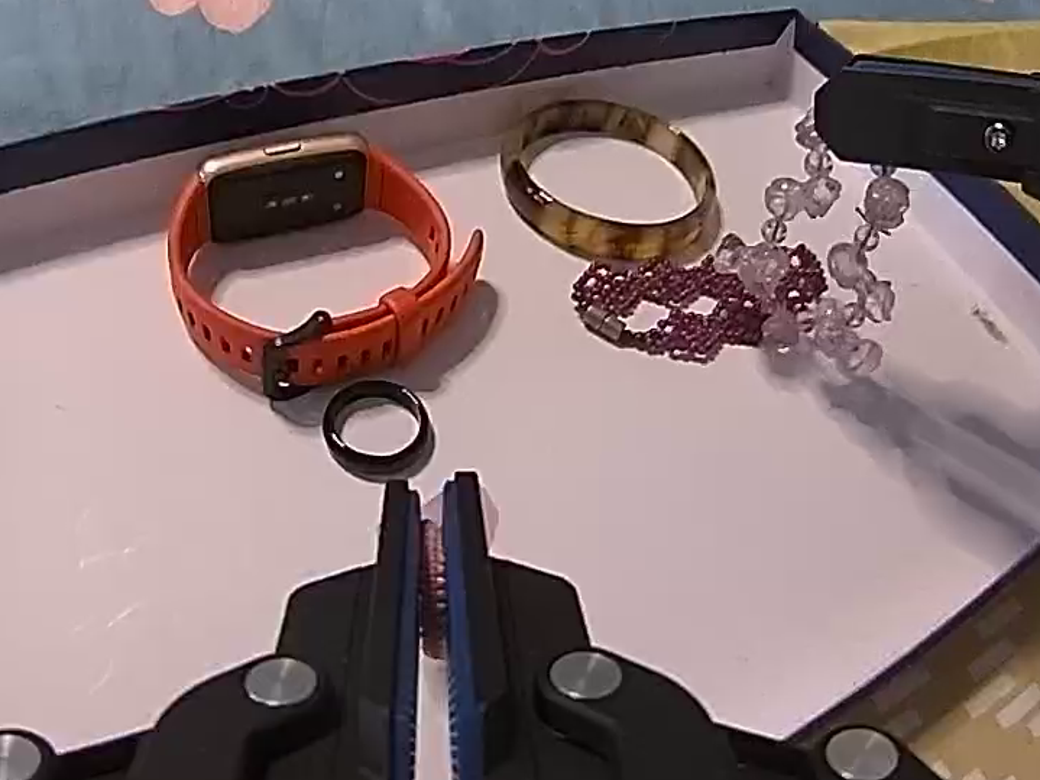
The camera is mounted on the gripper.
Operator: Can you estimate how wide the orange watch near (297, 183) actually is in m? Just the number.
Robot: 0.067
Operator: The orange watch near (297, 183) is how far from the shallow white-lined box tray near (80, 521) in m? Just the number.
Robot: 0.096
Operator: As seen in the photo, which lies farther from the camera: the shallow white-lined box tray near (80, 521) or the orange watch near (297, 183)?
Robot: orange watch
